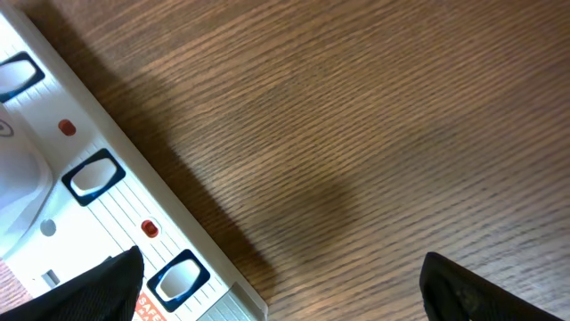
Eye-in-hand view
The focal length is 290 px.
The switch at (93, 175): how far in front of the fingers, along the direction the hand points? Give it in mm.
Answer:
Still 30mm.
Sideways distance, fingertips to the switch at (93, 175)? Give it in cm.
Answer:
Should be 7.6cm to the left.
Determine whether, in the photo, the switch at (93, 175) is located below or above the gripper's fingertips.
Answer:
The switch at (93, 175) appears above the gripper's fingertips in the photo.
